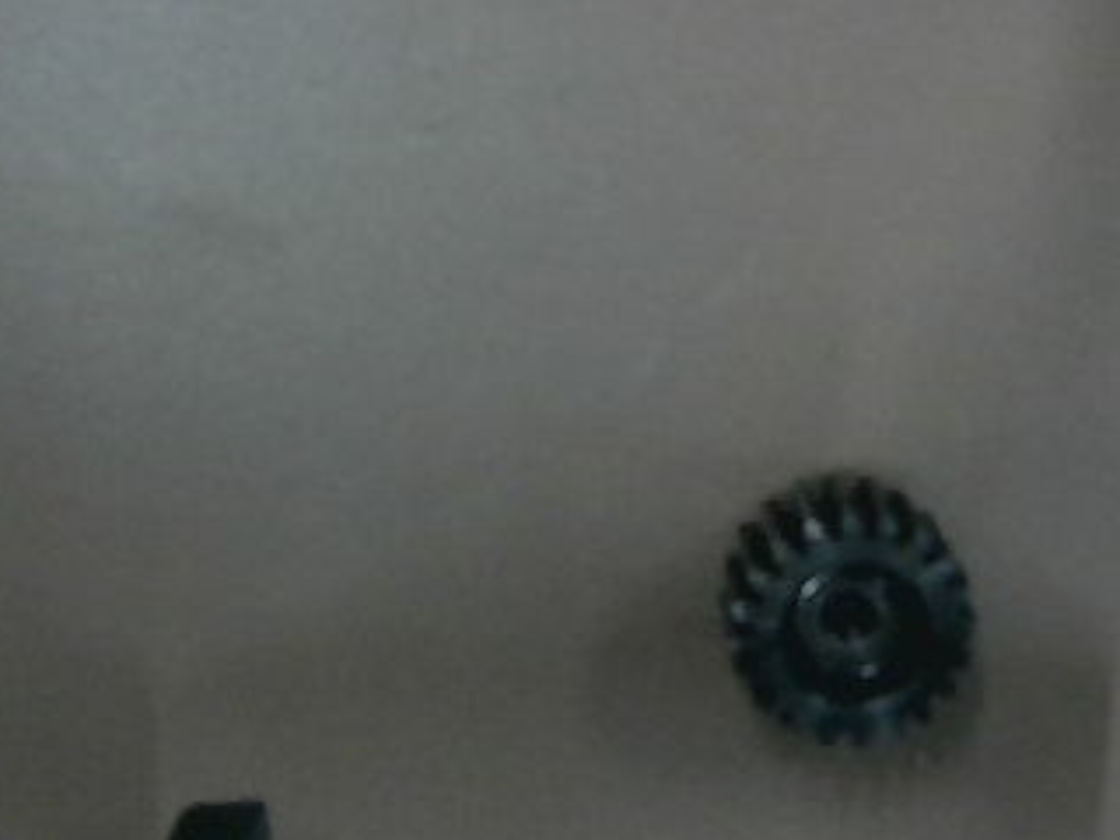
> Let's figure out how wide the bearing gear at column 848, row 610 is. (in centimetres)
Approx. 2.1 centimetres
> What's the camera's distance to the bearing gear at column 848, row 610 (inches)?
Approx. 5.7 inches
